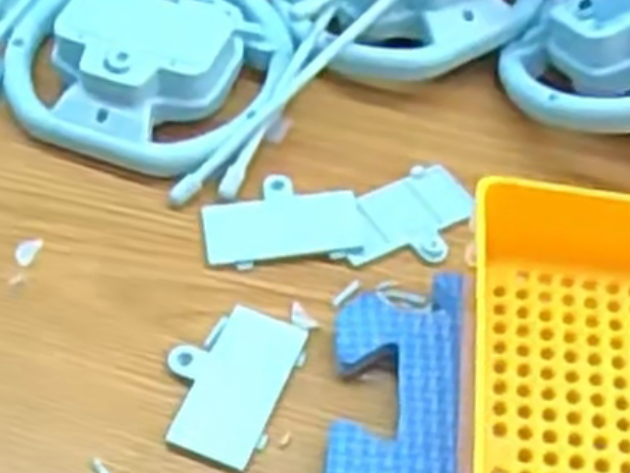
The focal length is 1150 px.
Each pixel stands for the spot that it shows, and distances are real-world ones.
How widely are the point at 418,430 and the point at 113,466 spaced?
8.8 cm

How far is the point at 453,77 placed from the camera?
1.453 ft

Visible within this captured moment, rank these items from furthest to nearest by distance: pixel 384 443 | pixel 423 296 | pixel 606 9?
pixel 606 9 → pixel 423 296 → pixel 384 443

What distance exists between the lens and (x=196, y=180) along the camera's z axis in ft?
1.306

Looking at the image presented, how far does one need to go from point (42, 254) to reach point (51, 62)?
85 millimetres

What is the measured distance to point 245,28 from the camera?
17.19 inches

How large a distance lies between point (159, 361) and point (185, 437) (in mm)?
29

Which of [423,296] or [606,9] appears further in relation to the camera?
[606,9]

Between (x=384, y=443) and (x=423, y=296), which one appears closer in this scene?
(x=384, y=443)

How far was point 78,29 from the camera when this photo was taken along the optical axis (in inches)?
16.21

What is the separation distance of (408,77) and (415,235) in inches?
2.84

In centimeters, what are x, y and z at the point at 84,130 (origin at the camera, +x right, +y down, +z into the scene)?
(-8.2, -3.8, 40.7)

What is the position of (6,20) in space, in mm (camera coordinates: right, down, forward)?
(-119, -83, 442)

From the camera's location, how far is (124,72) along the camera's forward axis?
0.403 metres

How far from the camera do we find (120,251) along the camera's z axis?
1.258 ft

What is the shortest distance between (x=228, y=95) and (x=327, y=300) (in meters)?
0.101

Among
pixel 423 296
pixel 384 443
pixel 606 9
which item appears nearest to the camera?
pixel 384 443

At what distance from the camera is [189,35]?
415 millimetres

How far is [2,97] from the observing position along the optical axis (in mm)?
424

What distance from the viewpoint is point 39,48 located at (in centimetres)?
43.3

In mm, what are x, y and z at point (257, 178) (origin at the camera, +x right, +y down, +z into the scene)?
(-20, -21, 407)

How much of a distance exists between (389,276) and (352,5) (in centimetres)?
11.4
